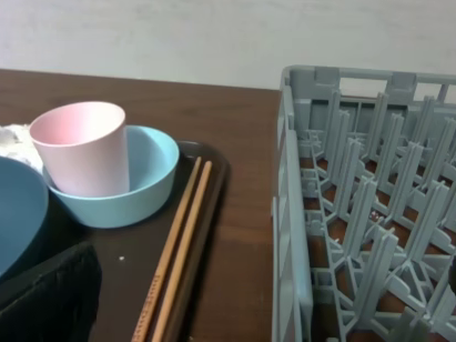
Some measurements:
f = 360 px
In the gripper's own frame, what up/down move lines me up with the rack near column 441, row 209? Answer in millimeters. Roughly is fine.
down by 86 mm

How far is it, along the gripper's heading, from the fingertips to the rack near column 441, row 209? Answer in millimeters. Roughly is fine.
approximately 151 mm

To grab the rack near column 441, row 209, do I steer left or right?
right

